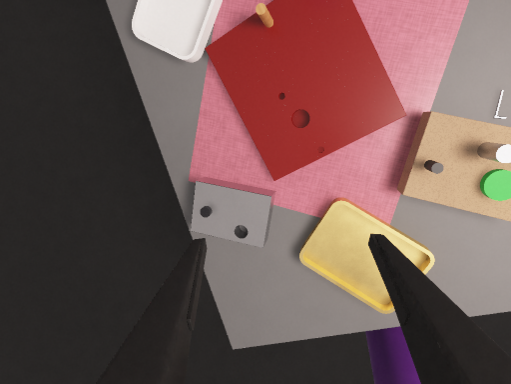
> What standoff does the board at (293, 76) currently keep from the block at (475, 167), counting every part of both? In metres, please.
0.020 metres
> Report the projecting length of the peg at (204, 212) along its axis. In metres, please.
0.008 metres
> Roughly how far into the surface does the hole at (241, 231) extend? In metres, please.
0.027 metres
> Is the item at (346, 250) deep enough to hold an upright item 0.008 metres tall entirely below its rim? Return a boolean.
true
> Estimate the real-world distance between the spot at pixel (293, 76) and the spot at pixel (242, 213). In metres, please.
0.194 metres
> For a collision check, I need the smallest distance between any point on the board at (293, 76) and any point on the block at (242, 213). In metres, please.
0.016 metres
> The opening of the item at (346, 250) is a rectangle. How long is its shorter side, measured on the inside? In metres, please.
0.100 metres
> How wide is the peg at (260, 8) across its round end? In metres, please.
0.012 metres
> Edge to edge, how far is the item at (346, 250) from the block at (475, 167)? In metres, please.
0.045 metres
